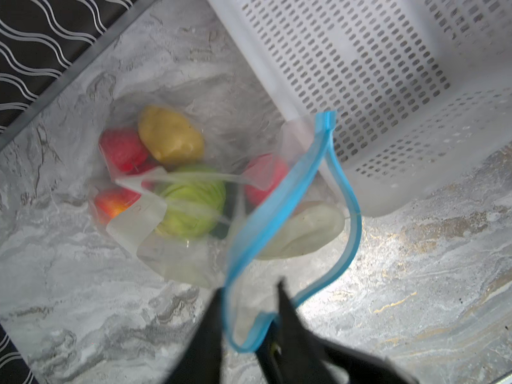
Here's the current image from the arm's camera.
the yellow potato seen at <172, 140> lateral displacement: left 9.9 centimeters
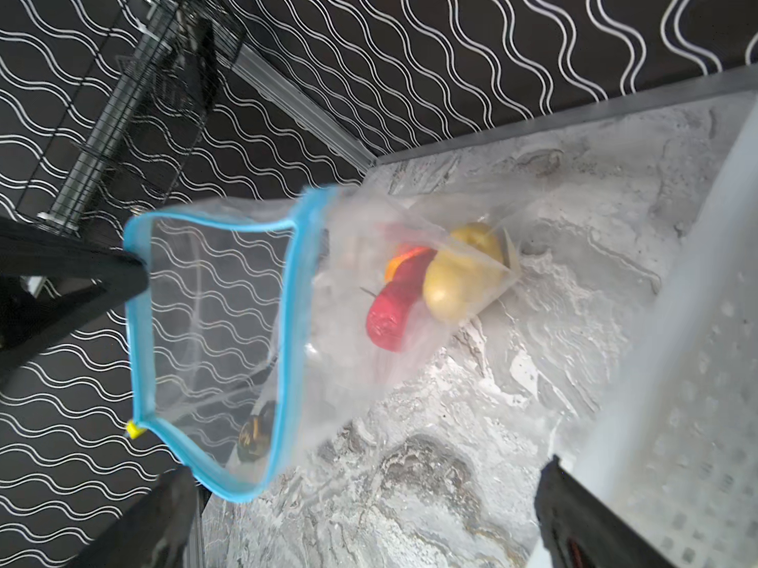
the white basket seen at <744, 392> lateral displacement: right 14.7 centimeters
